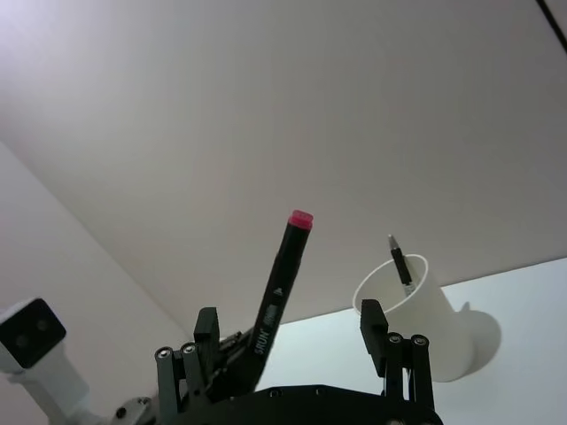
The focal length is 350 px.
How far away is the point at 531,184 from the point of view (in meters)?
0.359

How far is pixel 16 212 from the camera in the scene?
30.17 inches

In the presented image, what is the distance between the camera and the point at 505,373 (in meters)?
0.324

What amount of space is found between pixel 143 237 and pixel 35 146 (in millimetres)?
336

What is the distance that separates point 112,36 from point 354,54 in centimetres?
37.3

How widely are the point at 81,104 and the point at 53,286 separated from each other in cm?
41.1

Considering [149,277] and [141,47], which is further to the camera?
[149,277]

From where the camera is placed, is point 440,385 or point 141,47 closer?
point 440,385

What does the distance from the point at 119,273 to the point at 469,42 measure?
0.857 meters

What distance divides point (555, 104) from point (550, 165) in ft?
0.202

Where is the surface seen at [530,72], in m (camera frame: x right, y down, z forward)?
(0.222, -0.126, 0.308)

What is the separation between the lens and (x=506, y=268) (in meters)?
0.423

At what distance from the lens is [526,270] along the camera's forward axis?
0.402 m

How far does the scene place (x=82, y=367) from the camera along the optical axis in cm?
75.8

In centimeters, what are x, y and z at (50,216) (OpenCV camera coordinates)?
(-53.8, 0.8, 80.8)

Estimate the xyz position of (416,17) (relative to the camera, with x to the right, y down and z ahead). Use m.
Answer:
(0.128, -0.185, 0.326)

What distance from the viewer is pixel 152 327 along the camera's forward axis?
88.2 centimetres

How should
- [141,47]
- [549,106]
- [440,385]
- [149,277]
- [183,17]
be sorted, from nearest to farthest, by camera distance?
[549,106] → [440,385] → [183,17] → [141,47] → [149,277]

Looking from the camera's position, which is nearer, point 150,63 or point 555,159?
point 555,159

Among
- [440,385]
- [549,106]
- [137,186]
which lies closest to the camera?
[549,106]

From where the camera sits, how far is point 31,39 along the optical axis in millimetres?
604

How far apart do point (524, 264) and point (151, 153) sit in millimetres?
583

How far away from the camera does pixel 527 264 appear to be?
0.407 meters
